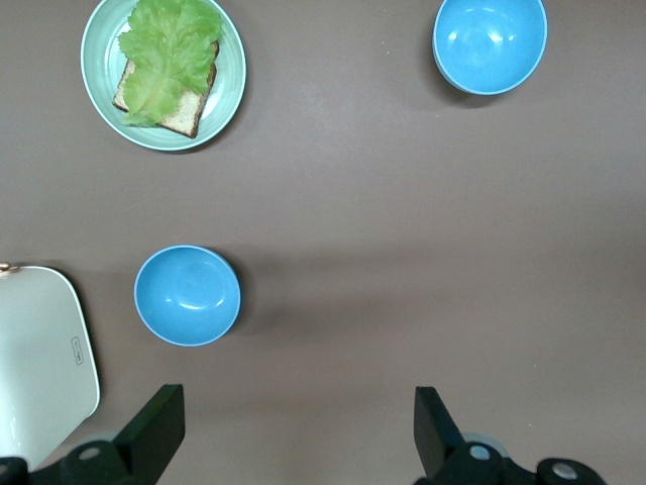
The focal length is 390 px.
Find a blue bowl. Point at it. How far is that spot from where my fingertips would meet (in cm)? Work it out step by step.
Where the fingertips would meet: at (301, 395), depth: about 16.4 cm
Blue bowl: at (490, 42), depth: about 49.4 cm
Ahead = object depth - fingertip depth = 49.4 - 16.4 = 33.0 cm
Right of the fingertips: about 21.9 cm
Down from the fingertips: about -32.2 cm
Total distance = sqrt(ahead^2 + right^2 + down^2) = sqrt(33.0^2 + 21.9^2 + (-32.2)^2) = 51.0 cm
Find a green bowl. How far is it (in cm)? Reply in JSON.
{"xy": [102, 58], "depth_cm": 48.5}
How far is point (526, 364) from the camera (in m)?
0.584
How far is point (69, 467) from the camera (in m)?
0.098
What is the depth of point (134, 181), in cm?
52.3
